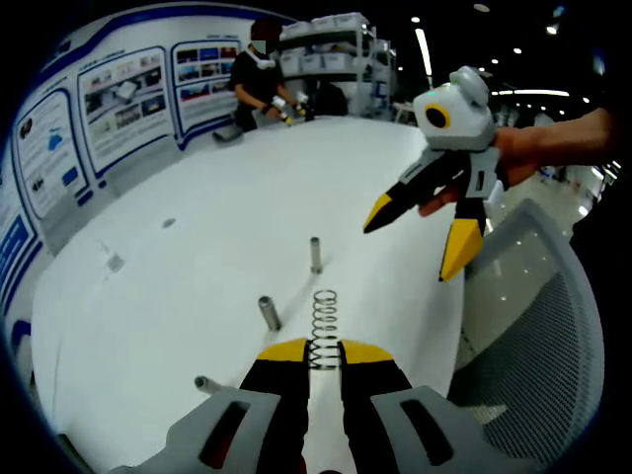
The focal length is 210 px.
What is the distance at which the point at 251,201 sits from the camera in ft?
1.49

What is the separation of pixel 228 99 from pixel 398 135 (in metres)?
2.10

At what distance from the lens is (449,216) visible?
1.304ft

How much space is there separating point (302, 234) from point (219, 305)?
0.18m

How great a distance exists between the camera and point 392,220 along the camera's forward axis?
0.740 feet

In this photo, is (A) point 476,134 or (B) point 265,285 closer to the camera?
(A) point 476,134

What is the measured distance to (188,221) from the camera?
0.41 metres

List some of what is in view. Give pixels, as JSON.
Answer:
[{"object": "thin wire spring", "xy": [323, 320]}]

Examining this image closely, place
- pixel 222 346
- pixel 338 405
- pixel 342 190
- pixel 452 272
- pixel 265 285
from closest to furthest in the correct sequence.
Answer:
pixel 452 272 → pixel 338 405 → pixel 222 346 → pixel 265 285 → pixel 342 190

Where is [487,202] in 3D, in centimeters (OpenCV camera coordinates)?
(12.5, -2.9, 11.7)

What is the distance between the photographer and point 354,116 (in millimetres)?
2070

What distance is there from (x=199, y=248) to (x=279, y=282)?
0.18m

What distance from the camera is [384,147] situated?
2.606 feet

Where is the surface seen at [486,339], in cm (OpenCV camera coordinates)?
(93.8, 54.7, 80.1)

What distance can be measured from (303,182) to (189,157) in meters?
0.76

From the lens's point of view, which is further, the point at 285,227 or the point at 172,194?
the point at 172,194

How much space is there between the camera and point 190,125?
1.67m

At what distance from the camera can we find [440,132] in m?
0.16
